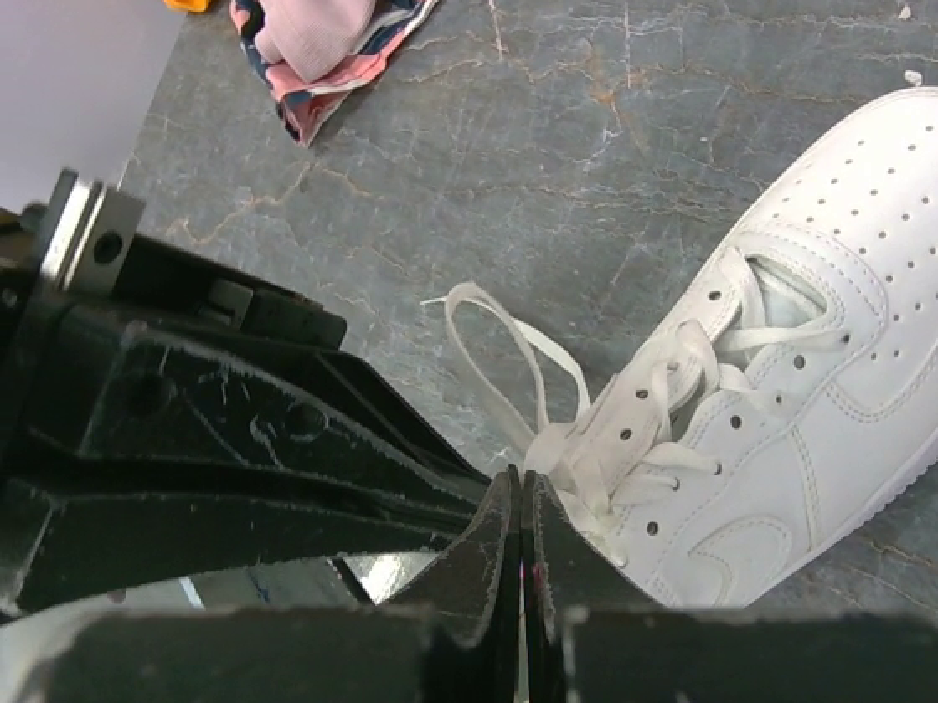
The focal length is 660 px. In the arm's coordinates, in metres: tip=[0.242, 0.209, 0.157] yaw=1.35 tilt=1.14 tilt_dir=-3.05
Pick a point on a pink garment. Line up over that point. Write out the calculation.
Pink garment: pixel (310, 32)
Going straight down, the gripper lands at: (603, 493)
Error right in the image ≈ -0.225 m
Error up in the image ≈ 0.292 m
Image right, in the arm's axes = (cos(yaw), sin(yaw)) = (cos(1.35), sin(1.35)) = (0.219, 0.976)
Image up, in the arm's axes = (-sin(yaw), cos(yaw)) = (-0.976, 0.219)
Move = error right * image right + error up * image up = -0.225 * (0.219, 0.976) + 0.292 * (-0.976, 0.219) = (-0.334, -0.156) m
Goal = tip + move = (0.242, 0.209) + (-0.334, -0.156) = (-0.092, 0.053) m
Length of the move = sqrt((-0.334)^2 + (-0.156)^2) = 0.369 m
Already lined up (within 0.02 m)? 0.369 >= 0.02, so no
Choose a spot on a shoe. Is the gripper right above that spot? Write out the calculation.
Shoe: pixel (846, 330)
Going straight down, the gripper lands at: (603, 493)
Error right in the image ≈ 0.061 m
Error up in the image ≈ 0.045 m
Image right, in the arm's axes = (cos(yaw), sin(yaw)) = (cos(1.35), sin(1.35)) = (0.219, 0.976)
Image up, in the arm's axes = (-sin(yaw), cos(yaw)) = (-0.976, 0.219)
Move = error right * image right + error up * image up = 0.061 * (0.219, 0.976) + 0.045 * (-0.976, 0.219) = (-0.031, 0.069) m
Goal = tip + move = (0.242, 0.209) + (-0.031, 0.069) = (0.211, 0.278) m
Length of the move = sqrt((-0.031)^2 + 0.069^2) = 0.076 m
Lined up (within 0.02 m)? 0.076 >= 0.02, so no
